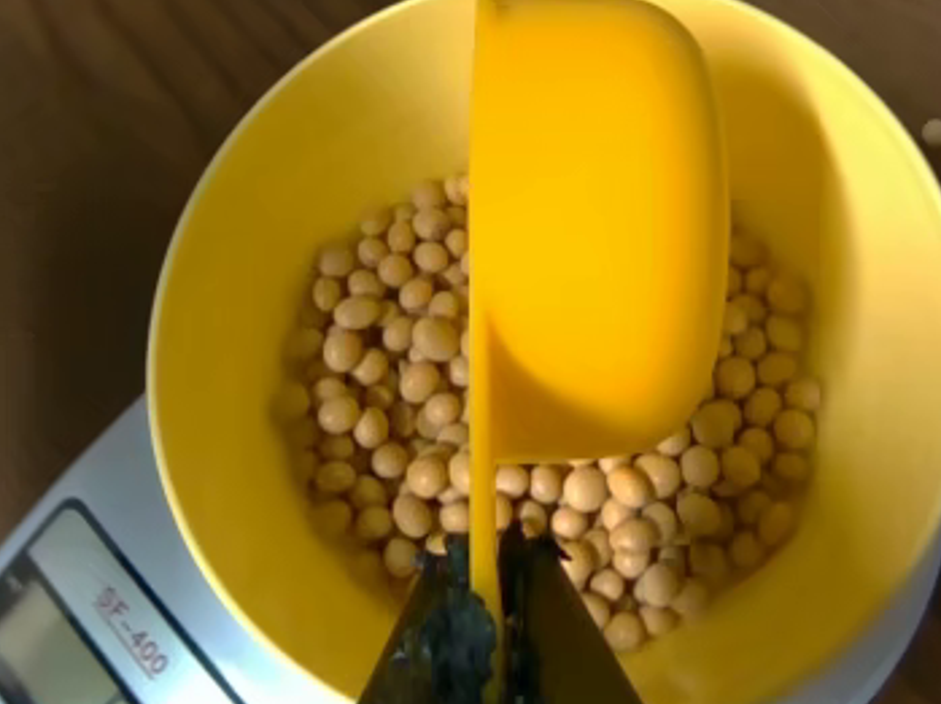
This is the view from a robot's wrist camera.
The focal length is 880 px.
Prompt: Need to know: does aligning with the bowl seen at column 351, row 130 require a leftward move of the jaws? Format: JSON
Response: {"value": true}

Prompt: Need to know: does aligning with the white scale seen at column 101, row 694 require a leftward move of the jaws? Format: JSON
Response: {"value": true}

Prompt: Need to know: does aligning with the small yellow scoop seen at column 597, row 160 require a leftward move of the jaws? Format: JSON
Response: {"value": false}

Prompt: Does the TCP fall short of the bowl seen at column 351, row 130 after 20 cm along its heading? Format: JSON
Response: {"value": false}

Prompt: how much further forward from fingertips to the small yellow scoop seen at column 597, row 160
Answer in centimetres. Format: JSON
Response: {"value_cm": 1.9}

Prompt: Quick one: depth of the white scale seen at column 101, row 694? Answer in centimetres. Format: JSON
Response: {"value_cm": 18.5}

